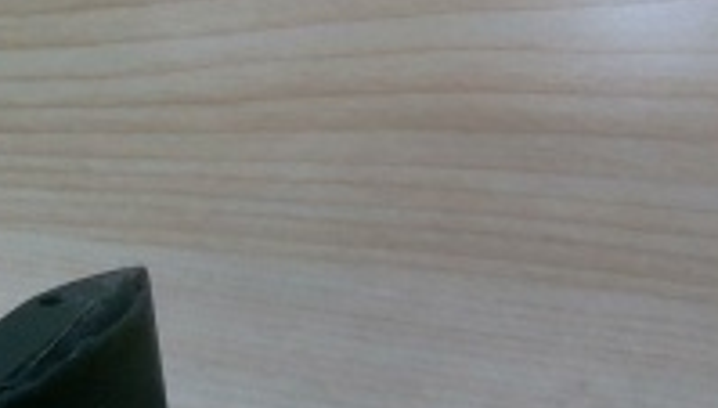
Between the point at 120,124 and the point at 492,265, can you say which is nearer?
the point at 492,265

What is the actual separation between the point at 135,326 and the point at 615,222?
0.261 feet

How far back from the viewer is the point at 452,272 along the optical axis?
12.8 cm

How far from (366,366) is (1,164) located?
82mm

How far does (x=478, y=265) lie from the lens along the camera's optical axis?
0.128 m

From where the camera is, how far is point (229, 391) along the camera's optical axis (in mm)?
123

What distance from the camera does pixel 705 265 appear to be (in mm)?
121

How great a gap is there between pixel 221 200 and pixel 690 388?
8.5 centimetres

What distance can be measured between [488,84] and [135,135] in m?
0.067

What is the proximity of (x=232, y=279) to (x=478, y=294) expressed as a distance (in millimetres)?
41

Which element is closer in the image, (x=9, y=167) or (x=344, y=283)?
(x=344, y=283)

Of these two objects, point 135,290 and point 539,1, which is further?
point 539,1

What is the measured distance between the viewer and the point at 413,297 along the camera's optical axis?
0.415ft

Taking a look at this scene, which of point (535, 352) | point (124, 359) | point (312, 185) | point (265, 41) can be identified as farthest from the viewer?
point (265, 41)

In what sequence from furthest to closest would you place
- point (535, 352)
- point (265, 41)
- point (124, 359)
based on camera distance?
point (265, 41), point (535, 352), point (124, 359)

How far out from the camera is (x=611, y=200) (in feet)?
0.429

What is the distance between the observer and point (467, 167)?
14.0 cm

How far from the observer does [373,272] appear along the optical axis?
0.131m

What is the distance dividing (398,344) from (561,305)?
0.026 meters

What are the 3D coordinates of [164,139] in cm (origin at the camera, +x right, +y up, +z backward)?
(-3.5, 1.2, -15.5)

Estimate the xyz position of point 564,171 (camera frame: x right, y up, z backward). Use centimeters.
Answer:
(3.7, 0.6, -13.6)

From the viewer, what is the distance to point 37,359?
0.238 feet

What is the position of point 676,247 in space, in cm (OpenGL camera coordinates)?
(5.3, -0.7, -12.4)
